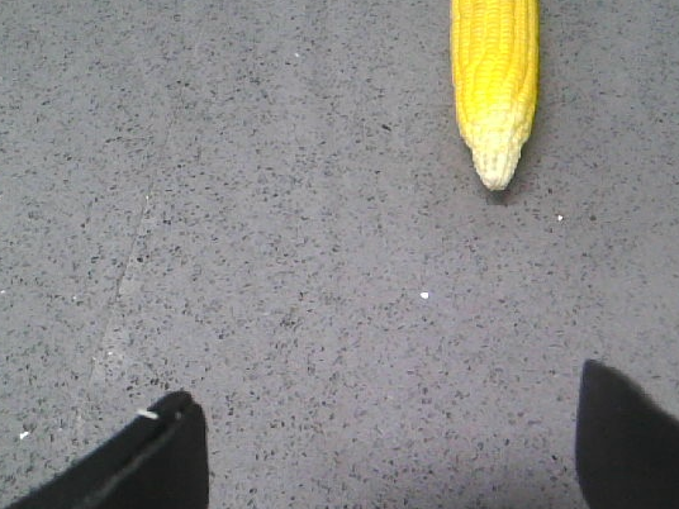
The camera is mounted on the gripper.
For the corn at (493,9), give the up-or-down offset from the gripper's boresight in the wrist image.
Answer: 0.080 m up
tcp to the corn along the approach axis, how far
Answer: 0.279 m
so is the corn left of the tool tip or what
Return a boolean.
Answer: false
